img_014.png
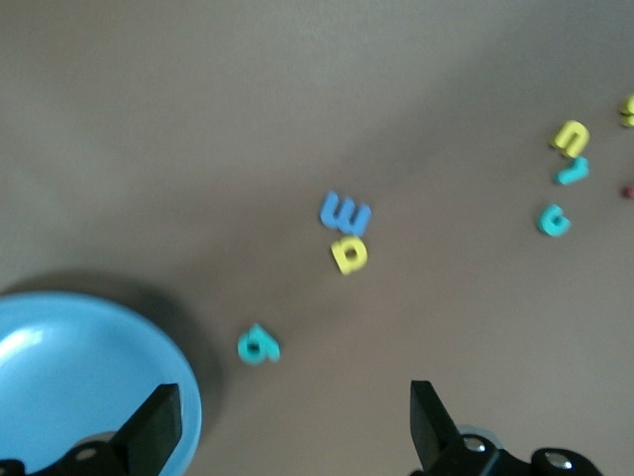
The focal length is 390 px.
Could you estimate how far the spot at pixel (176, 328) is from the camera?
0.303 m
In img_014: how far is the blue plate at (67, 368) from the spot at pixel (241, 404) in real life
0.137 m
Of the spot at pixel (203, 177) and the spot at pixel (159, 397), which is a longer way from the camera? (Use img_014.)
the spot at pixel (203, 177)
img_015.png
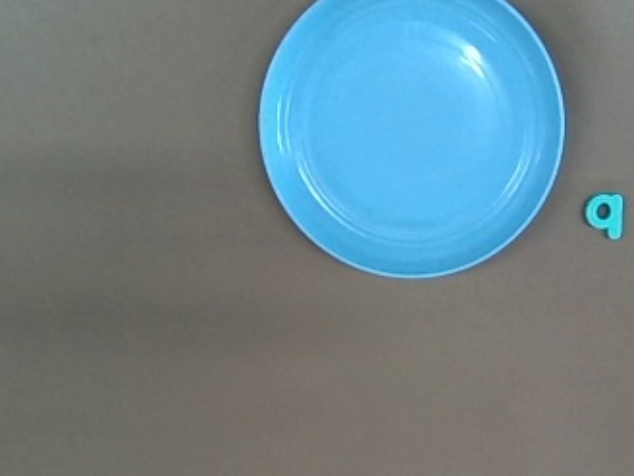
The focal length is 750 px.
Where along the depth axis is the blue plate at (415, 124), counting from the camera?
0.505 m
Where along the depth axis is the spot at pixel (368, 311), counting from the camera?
0.543 m
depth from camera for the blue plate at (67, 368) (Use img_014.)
0.292 m
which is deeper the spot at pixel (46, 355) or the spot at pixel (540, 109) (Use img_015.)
the spot at pixel (46, 355)
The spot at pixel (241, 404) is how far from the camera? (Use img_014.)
0.330 m
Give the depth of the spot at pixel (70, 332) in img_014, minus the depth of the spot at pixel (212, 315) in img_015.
-0.273 m
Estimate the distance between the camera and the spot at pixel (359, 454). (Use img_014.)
0.363 m
